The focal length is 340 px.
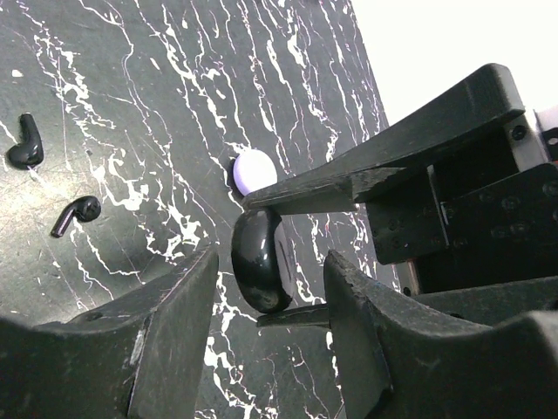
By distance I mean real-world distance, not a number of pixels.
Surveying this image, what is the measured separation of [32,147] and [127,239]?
0.082 meters

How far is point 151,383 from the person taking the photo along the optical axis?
79 millimetres

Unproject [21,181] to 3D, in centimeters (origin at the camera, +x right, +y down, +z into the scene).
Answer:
(-14.9, -1.8, 20.0)

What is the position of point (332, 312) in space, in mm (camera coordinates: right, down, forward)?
(23, 38, 129)

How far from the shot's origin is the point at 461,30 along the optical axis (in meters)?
0.558

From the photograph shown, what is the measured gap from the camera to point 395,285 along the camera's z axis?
1.843 ft

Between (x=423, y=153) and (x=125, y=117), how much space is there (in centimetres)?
21.1

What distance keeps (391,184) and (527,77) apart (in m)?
0.531

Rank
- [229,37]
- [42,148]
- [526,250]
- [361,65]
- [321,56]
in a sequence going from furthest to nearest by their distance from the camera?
[361,65] > [321,56] > [229,37] > [42,148] > [526,250]

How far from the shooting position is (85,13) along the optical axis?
243 millimetres

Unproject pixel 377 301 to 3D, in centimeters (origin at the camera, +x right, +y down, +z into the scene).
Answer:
(2.8, 2.4, 9.1)

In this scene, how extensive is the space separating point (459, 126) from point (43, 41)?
251 millimetres

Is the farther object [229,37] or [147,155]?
[229,37]

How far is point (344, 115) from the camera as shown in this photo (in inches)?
20.29

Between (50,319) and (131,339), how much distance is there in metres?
0.171

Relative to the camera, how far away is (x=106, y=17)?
0.255m

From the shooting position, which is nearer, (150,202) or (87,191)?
(87,191)

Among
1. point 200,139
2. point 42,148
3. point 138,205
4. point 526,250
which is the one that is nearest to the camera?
point 526,250

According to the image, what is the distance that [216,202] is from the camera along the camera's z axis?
1.009 ft

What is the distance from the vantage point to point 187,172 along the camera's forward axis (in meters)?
0.289

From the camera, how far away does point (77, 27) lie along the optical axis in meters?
0.237

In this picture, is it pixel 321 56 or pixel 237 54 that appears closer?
pixel 237 54

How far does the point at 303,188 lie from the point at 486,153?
0.081m
